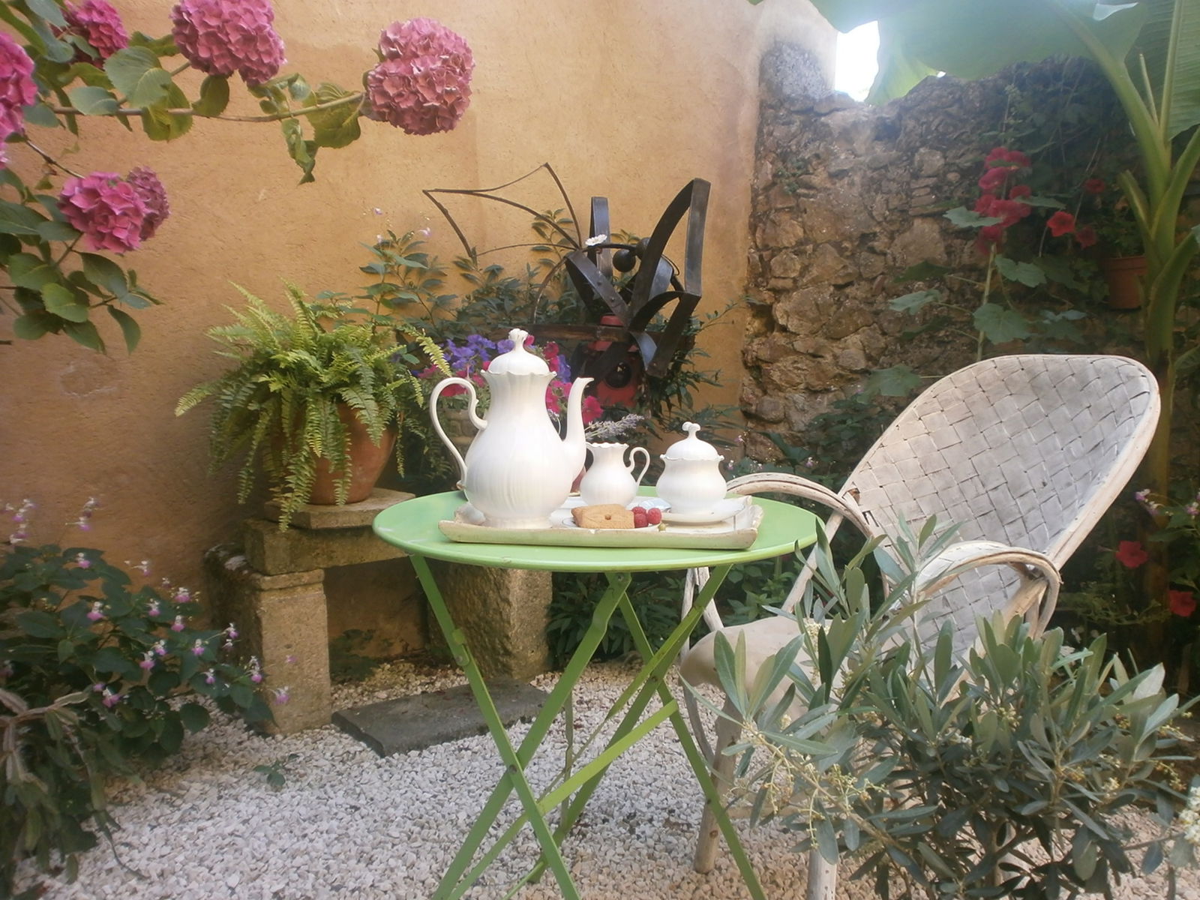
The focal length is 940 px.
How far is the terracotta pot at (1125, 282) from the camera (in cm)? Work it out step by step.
Endpoints: (1125, 256), (1125, 310)
Actual size: about 14.3 cm
Size in the image = 310 - 256 = 54 px
Distance = focal length * actual size / size in the image = 940 * 14.3 / 54 = 248.9 cm
